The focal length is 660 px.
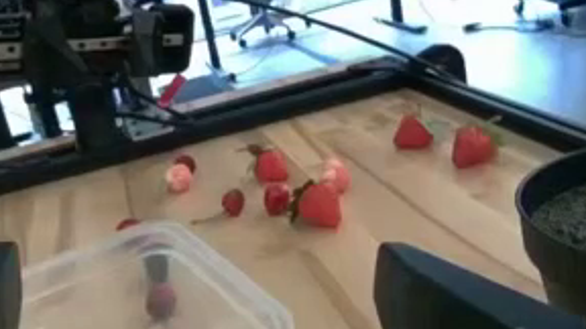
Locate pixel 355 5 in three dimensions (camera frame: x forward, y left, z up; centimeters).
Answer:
(457.2, -38.9, 106.0)

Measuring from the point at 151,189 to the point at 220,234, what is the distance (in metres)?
0.142

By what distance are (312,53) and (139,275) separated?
3.594 meters

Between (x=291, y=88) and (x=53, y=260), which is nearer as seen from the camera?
(x=53, y=260)

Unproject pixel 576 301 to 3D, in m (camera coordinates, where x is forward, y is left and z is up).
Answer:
(0.286, -0.108, -0.053)

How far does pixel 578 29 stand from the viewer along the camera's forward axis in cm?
427.9

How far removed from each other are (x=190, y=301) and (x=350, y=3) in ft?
14.217

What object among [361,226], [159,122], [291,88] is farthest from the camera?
[291,88]

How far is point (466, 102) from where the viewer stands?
71.8 centimetres

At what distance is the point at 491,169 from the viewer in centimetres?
57.5

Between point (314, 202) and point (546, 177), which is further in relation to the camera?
point (314, 202)

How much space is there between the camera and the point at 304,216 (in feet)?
1.748

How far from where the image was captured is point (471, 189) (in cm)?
54.9

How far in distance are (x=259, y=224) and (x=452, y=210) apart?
145 mm

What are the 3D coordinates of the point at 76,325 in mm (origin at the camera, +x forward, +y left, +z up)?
(393, 133, -100)

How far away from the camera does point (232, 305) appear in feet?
1.143

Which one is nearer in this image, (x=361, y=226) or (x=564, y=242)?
(x=564, y=242)

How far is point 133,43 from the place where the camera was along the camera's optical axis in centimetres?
56.6

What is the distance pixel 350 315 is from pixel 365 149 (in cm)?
27.3

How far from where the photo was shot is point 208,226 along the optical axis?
1.817 feet

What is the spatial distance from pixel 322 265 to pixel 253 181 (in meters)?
0.173

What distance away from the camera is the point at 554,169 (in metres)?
0.336

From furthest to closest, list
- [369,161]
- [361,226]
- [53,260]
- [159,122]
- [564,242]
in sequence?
[159,122] → [369,161] → [361,226] → [53,260] → [564,242]
